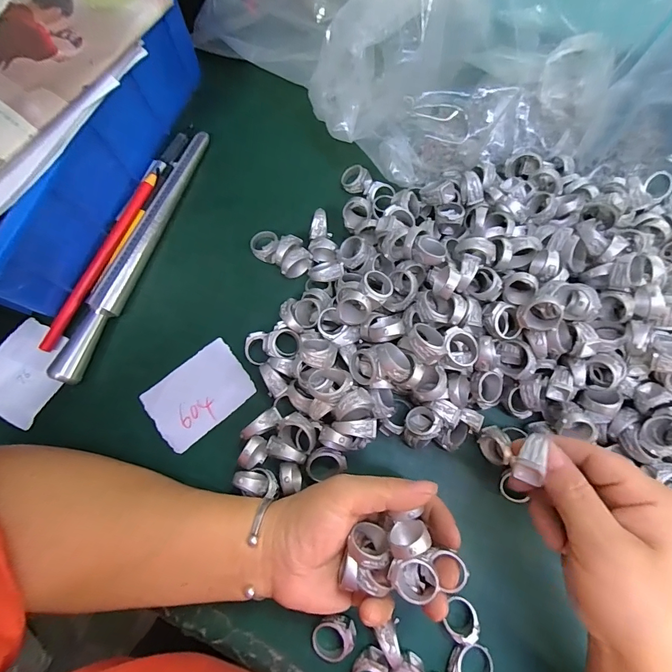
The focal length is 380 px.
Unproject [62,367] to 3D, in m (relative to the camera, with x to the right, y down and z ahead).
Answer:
(-0.207, 0.024, 0.288)

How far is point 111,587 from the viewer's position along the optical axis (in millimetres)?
215

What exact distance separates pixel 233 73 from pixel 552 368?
390 millimetres

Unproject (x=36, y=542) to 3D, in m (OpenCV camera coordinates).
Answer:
(-0.162, 0.112, 0.204)

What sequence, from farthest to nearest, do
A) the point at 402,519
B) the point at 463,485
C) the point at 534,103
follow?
the point at 534,103 > the point at 463,485 > the point at 402,519

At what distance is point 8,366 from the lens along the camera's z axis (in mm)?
303

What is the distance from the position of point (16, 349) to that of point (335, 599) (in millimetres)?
305

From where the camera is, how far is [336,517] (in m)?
0.21

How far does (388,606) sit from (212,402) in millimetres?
182

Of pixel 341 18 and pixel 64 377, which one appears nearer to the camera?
pixel 341 18

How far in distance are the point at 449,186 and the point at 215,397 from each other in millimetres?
249

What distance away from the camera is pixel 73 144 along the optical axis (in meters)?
0.26

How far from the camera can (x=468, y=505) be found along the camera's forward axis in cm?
27.9

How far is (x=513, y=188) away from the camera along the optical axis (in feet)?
0.98

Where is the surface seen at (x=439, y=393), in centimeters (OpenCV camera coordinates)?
(6.9, 3.9, 25.1)

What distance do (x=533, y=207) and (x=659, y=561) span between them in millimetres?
244

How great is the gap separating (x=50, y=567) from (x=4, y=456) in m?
0.08

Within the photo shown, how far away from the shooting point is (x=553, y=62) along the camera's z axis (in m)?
0.30

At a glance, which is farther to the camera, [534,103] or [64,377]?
[534,103]

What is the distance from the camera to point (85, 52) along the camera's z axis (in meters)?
0.25

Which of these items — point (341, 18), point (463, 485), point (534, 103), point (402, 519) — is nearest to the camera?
point (402, 519)

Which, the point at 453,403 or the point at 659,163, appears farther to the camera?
the point at 659,163

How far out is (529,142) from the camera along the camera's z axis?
0.33m
